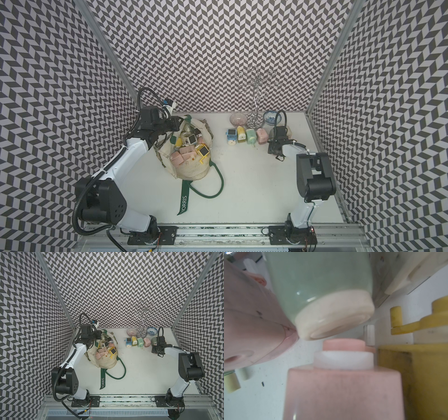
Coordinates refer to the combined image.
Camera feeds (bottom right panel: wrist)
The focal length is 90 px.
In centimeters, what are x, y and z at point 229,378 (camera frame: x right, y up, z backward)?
(-12.0, -4.5, -10.1)

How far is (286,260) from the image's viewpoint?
0.144 feet

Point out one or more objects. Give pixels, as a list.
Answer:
- pink sharpener [341, 389]

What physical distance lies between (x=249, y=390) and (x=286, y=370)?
0.055 metres

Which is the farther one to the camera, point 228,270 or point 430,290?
point 430,290

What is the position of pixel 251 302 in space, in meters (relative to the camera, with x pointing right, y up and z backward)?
(-0.058, 0.021, -0.062)

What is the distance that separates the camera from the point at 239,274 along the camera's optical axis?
0.062 meters

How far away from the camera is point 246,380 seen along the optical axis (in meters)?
0.119

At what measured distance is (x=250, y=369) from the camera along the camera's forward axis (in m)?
0.120

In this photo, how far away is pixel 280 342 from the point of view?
86 millimetres

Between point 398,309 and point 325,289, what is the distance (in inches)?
3.51

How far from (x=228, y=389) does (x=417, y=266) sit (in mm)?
199

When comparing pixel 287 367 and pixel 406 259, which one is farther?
pixel 287 367

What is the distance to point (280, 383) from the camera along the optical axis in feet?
0.390

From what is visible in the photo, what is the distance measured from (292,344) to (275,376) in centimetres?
4.7

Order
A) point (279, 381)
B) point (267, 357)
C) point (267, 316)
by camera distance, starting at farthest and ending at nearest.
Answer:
point (279, 381) → point (267, 357) → point (267, 316)

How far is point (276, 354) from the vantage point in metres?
0.108

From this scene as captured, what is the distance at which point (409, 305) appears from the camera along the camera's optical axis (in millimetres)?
129
